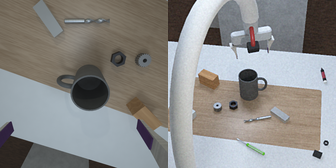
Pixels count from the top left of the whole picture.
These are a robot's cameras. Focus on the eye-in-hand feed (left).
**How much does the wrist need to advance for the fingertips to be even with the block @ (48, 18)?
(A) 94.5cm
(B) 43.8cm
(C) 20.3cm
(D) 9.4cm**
(C) 20.3cm

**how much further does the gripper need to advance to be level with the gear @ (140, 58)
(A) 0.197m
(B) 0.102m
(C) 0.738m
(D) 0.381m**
(A) 0.197m

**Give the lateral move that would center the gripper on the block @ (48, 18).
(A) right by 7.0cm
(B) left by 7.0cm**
(B) left by 7.0cm

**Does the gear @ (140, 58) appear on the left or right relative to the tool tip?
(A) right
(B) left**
(A) right

